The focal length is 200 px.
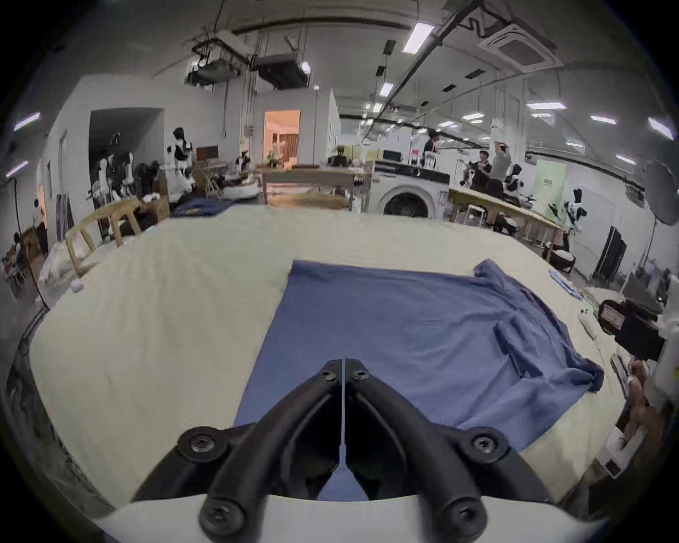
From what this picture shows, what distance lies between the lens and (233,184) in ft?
10.464

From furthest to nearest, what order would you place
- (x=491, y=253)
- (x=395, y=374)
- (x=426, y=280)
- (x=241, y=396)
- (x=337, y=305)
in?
(x=491, y=253) > (x=426, y=280) > (x=337, y=305) > (x=395, y=374) > (x=241, y=396)

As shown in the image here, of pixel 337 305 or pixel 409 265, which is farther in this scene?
pixel 409 265

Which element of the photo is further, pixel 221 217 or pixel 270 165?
pixel 270 165

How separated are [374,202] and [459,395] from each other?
133.1 cm

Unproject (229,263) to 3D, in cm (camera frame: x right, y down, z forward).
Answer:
(-25.8, -2.2, 42.5)

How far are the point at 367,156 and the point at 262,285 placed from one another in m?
7.724

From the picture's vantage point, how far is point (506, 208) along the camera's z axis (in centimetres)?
123.5

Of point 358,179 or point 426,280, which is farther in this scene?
point 358,179

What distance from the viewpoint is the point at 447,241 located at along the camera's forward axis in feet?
2.310

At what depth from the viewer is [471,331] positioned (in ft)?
0.986

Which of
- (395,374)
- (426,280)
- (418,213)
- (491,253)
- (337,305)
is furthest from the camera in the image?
(418,213)

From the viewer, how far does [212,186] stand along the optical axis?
11.362 ft

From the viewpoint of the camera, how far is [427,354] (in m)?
0.263

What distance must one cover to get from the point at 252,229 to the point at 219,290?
33.2 cm

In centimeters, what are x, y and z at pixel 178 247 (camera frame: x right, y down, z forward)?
(-48.2, -7.5, 47.3)

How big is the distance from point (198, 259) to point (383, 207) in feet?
4.064

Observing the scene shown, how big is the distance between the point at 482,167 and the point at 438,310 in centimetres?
472.8

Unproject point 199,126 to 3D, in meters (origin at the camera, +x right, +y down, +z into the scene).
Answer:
(-3.563, -3.732, 3.388)

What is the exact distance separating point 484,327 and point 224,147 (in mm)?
6549

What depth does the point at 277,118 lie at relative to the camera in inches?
190.46

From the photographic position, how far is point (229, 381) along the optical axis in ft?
0.660

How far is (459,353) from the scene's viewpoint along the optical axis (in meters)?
0.262
